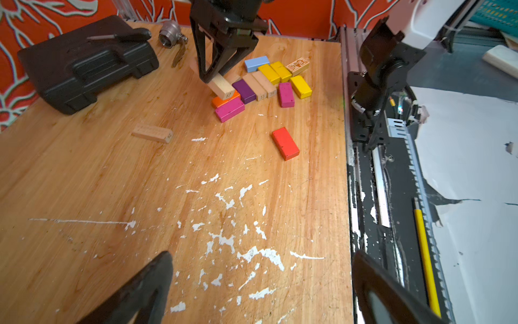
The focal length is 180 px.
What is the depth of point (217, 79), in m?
0.30
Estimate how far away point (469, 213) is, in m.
0.30
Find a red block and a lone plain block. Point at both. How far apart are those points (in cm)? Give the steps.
Red block: at (285, 143), depth ≈ 35.1 cm
Lone plain block: at (152, 133), depth ≈ 36.5 cm
Gap across the image ≈ 26.6 cm
Depth gap = 36.5 - 35.1 = 1.4 cm
Straight-line distance = sqrt(gap across the image^2 + depth gap^2) = sqrt(26.6^2 + 1.4^2) = 26.6 cm
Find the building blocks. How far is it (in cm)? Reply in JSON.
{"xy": [263, 81], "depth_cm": 43.3}
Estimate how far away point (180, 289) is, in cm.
25.2
